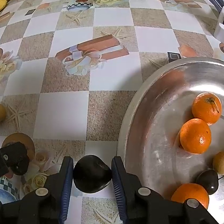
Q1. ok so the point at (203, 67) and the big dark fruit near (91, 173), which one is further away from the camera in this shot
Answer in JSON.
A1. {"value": "point at (203, 67)"}

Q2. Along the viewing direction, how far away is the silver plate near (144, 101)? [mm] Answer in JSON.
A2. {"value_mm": 161}

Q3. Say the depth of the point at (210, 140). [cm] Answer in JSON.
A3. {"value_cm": 14.4}

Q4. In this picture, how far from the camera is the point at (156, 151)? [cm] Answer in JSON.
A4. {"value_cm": 16.7}

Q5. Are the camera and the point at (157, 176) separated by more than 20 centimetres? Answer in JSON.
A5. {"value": false}

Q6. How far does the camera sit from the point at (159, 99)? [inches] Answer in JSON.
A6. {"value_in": 7.0}

